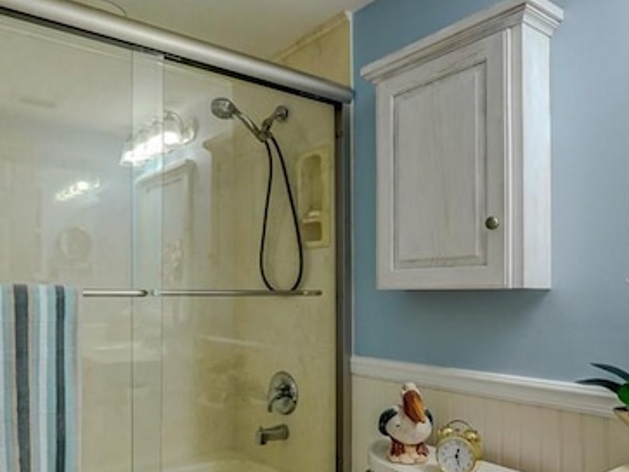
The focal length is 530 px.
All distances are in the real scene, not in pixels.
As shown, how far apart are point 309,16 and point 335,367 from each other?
4.17 ft

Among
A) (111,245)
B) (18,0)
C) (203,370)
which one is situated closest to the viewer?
(18,0)

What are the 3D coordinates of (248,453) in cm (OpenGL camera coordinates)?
(-25, -82, -192)

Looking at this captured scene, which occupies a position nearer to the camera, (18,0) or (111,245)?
(18,0)

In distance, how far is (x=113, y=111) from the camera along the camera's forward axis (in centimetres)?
165

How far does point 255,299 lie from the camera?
1915mm

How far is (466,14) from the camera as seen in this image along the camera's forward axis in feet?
5.35

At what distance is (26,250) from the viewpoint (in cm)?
148

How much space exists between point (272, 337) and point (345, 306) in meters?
0.30

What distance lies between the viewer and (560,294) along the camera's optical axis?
1.35 metres

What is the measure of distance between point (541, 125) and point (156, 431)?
144cm

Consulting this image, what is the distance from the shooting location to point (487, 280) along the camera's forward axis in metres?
1.33

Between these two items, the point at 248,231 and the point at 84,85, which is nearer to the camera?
the point at 84,85

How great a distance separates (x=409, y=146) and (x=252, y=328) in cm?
87

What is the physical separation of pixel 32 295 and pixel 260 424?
3.44 feet

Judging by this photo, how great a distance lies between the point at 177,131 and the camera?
5.81 feet

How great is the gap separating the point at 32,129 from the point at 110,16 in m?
0.47

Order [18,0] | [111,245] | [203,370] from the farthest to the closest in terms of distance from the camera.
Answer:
[203,370]
[111,245]
[18,0]

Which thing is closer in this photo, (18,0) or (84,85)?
(18,0)

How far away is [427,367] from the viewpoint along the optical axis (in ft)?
5.26

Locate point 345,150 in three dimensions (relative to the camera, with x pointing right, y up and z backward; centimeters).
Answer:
(10, 30, -194)

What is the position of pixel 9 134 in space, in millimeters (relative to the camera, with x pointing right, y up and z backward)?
(-929, 308, -1559)

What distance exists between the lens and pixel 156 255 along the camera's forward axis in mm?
1693
